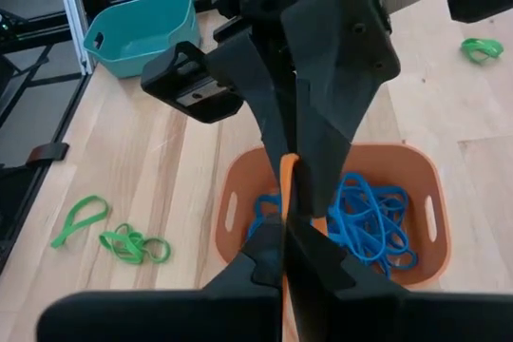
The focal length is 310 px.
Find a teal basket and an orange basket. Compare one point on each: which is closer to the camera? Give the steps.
Teal basket: at (139, 27), depth ≈ 47.2 cm
Orange basket: at (390, 164), depth ≈ 24.3 cm
Depths: 24.3 < 47.2
Closer to the camera: orange basket
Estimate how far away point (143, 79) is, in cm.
17.0
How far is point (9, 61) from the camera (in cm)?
214.1
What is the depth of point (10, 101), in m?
2.00
